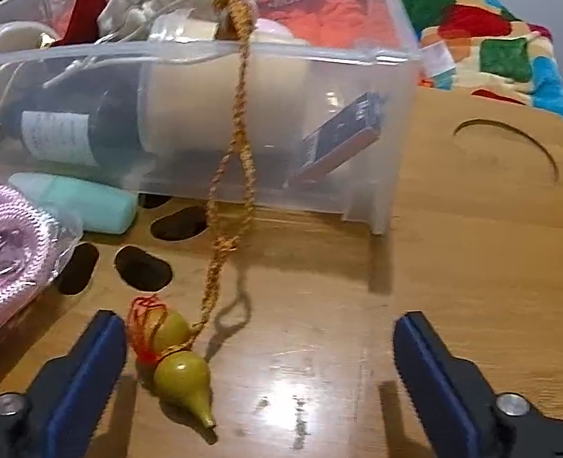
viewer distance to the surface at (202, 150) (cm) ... 16.1
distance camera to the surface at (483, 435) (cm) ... 6.6
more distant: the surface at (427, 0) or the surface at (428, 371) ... surface at (427, 0)
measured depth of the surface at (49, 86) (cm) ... 14.4
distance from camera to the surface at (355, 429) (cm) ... 11.8
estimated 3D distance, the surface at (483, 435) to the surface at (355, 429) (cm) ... 5.9
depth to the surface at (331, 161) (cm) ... 15.5
